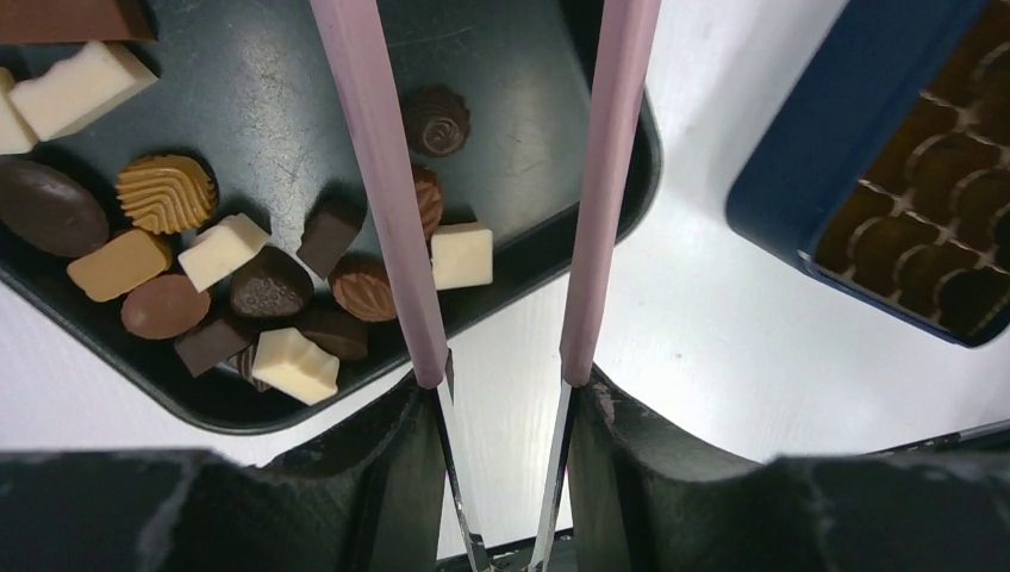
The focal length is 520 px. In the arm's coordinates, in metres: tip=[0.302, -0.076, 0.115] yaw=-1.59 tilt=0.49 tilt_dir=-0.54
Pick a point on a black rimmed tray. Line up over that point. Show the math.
Black rimmed tray: pixel (239, 107)
Where the gripper would land: (456, 245)
Gap right in the picture ~ -0.077 m
Gap up in the picture ~ 0.059 m
Picture right, in the arm's axes = (cos(yaw), sin(yaw)) = (cos(-1.59), sin(-1.59)) = (-0.019, -1.000)
Picture up, in the arm's axes = (-sin(yaw), cos(yaw)) = (1.000, -0.019)
Move = gap right * picture right + gap up * picture up = -0.077 * (-0.019, -1.000) + 0.059 * (1.000, -0.019) = (0.060, 0.076) m
Goal = tip + move = (0.302, -0.076) + (0.060, 0.076) = (0.362, 0.000) m
Length of the move = sqrt(0.060**2 + 0.076**2) = 0.097 m
Lined up to begin with (within 0.02 m)? 0.097 >= 0.02, so no
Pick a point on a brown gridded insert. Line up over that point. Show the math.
Brown gridded insert: pixel (914, 244)
Where the gripper would land: (456, 245)
Gap right in the picture ~ 0.236 m
Gap up in the picture ~ -0.016 m
Picture right, in the arm's axes = (cos(yaw), sin(yaw)) = (cos(-1.59), sin(-1.59)) = (-0.019, -1.000)
Picture up, in the arm's axes = (-sin(yaw), cos(yaw)) = (1.000, -0.019)
Move = gap right * picture right + gap up * picture up = 0.236 * (-0.019, -1.000) + (-0.016) * (1.000, -0.019) = (-0.020, -0.236) m
Goal = tip + move = (0.302, -0.076) + (-0.020, -0.236) = (0.282, -0.312) m
Length of the move = sqrt((-0.020)**2 + (-0.236)**2) = 0.237 m
Lined up to begin with (within 0.02 m)? 0.237 >= 0.02, so no
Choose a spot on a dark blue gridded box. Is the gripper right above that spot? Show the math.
Dark blue gridded box: pixel (903, 89)
Where the gripper would land: (456, 245)
Gap right in the picture ~ 0.176 m
Gap up in the picture ~ 0.062 m
Picture right, in the arm's axes = (cos(yaw), sin(yaw)) = (cos(-1.59), sin(-1.59)) = (-0.019, -1.000)
Picture up, in the arm's axes = (-sin(yaw), cos(yaw)) = (1.000, -0.019)
Move = gap right * picture right + gap up * picture up = 0.176 * (-0.019, -1.000) + 0.062 * (1.000, -0.019) = (0.059, -0.177) m
Goal = tip + move = (0.302, -0.076) + (0.059, -0.177) = (0.361, -0.253) m
Length of the move = sqrt(0.059**2 + (-0.177)**2) = 0.187 m
Lined up (within 0.02 m)? 0.187 >= 0.02, so no
